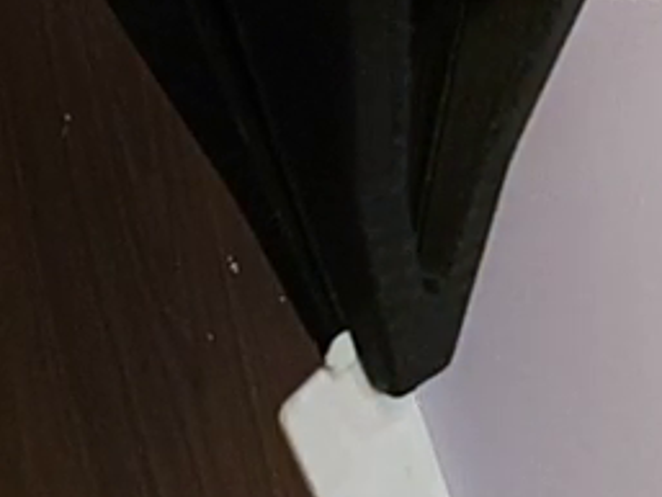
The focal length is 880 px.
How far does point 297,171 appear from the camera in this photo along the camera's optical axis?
0.097 meters

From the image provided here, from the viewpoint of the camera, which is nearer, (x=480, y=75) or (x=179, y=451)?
(x=480, y=75)

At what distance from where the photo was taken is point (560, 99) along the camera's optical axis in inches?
25.20

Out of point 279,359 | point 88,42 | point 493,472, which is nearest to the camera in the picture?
point 88,42

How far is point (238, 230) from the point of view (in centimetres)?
54.1

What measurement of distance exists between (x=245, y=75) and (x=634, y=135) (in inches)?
22.41

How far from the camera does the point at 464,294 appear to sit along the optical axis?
0.122 meters

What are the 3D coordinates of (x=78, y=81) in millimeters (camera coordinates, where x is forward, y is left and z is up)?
(455, 138, 89)

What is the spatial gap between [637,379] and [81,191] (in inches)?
16.30

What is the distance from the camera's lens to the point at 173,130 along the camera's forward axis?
51.6 cm

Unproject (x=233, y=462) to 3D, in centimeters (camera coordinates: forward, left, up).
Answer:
(46.7, 5.5, -11.6)

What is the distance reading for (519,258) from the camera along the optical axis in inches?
25.83

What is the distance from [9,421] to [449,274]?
0.289m

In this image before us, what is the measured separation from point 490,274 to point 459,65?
0.561m

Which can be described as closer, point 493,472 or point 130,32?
point 130,32

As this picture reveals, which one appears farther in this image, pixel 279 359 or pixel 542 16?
pixel 279 359

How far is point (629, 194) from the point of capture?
24.23 inches

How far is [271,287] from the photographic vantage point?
556 mm

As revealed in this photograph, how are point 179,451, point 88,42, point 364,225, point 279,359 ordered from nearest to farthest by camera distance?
point 364,225 < point 179,451 < point 88,42 < point 279,359

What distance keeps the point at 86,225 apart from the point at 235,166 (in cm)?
34.6

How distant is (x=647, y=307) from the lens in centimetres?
60.9

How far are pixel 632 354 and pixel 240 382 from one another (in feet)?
0.974

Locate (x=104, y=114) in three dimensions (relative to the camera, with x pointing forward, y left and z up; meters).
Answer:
(0.467, 0.125, 0.072)
